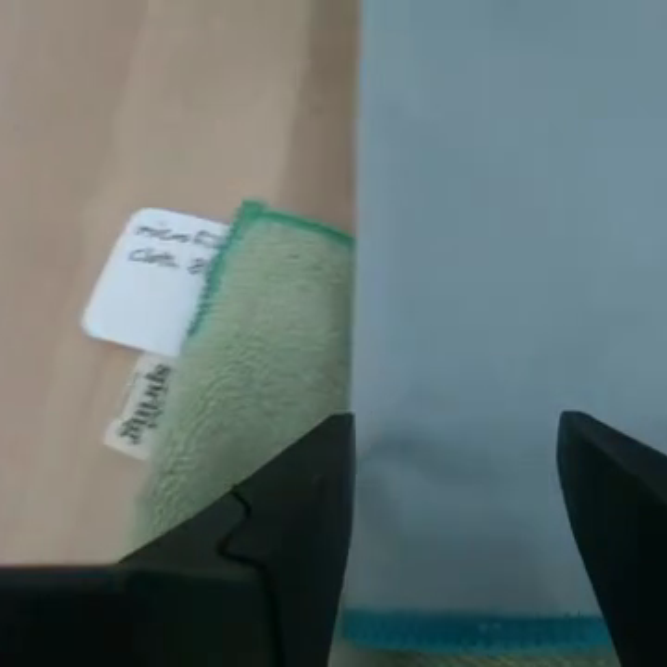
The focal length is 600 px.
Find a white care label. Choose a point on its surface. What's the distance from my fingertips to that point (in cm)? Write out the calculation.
Where the fingertips would meet: at (460, 444), depth ≈ 11.0 cm
White care label: at (151, 284), depth ≈ 14.4 cm
Forward = object depth - fingertip depth = 14.4 - 11.0 = 3.4 cm
Right of the fingertips ≈ -7.1 cm
Down from the fingertips ≈ -3.2 cm
Distance = √(forward² + right² + down²) = √(3.4² + (-7.1)² + (-3.2)²) = 8.5 cm
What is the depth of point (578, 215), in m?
0.140
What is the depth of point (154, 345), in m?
0.141
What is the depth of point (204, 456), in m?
0.134
